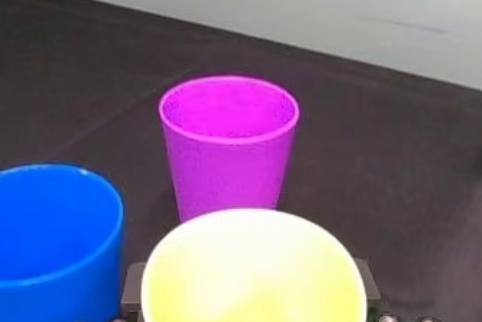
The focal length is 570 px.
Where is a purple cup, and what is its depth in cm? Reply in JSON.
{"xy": [226, 125], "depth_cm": 29.7}
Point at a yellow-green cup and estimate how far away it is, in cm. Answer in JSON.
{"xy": [255, 312], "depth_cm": 19.0}
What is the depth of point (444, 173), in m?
0.358
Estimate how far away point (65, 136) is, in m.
0.395
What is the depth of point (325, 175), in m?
0.355
